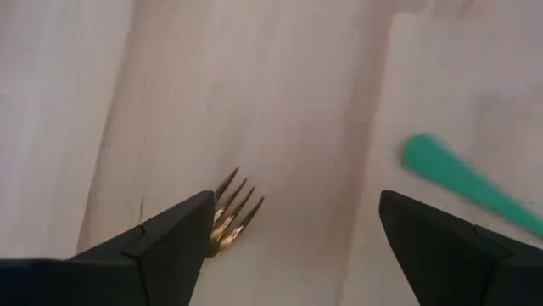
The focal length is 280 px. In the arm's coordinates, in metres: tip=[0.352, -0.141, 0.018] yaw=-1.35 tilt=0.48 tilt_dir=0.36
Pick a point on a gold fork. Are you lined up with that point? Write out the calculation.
Gold fork: pixel (231, 215)
Going straight down, the gripper lands at: (298, 200)
Error right in the image: about -0.034 m
Error up in the image: about -0.007 m
Image right, in the arm's axes = (cos(yaw), sin(yaw)) = (cos(-1.35), sin(-1.35)) = (0.219, -0.976)
Image up, in the arm's axes = (-sin(yaw), cos(yaw)) = (0.976, 0.219)
Move = error right * image right + error up * image up = -0.034 * (0.219, -0.976) + (-0.007) * (0.976, 0.219) = (-0.014, 0.032) m
New position = tip + move = (0.352, -0.141) + (-0.014, 0.032) = (0.338, -0.109) m
Length of the move = sqrt((-0.014)^2 + 0.032^2) = 0.035 m
Lined up (within 0.02 m)? 0.035 >= 0.02, so no
